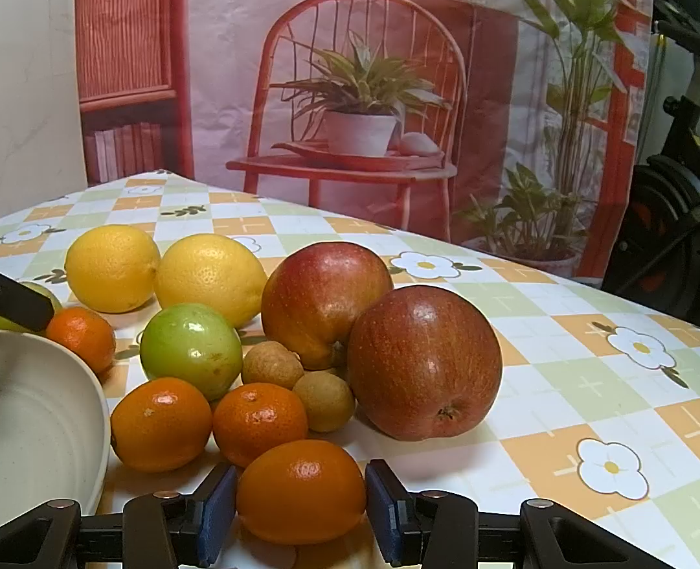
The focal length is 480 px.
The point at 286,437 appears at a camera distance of 16.8 centimetres.
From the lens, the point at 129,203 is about 50.5 centimetres away.
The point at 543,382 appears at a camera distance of 24.8 centimetres.
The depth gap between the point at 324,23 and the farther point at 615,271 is 41.8 centimetres.
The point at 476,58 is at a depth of 88.2 centimetres.
